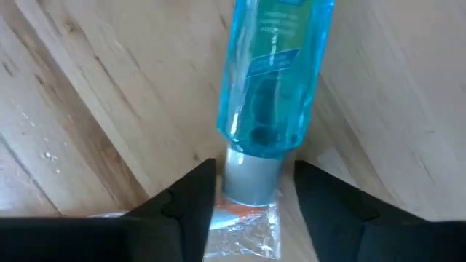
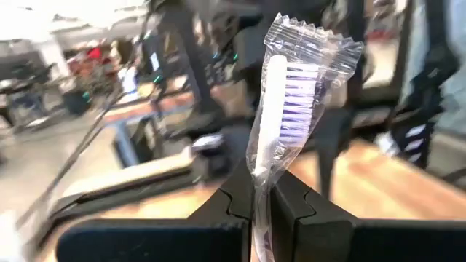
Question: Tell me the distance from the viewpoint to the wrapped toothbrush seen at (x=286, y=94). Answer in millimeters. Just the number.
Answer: 87

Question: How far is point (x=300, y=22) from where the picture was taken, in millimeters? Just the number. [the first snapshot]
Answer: 81

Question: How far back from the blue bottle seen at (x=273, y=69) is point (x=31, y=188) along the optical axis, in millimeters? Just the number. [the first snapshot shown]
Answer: 33

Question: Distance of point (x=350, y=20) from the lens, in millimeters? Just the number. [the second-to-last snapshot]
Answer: 98

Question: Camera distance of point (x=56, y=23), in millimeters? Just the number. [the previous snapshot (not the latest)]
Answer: 103

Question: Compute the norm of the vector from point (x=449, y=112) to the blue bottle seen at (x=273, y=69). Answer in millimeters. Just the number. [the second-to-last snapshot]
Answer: 84

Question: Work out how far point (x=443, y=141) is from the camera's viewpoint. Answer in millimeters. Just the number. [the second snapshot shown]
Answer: 2034

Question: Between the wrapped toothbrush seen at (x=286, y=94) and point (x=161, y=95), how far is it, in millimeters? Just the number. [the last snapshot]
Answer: 1522

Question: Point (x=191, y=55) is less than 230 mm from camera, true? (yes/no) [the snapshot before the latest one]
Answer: yes

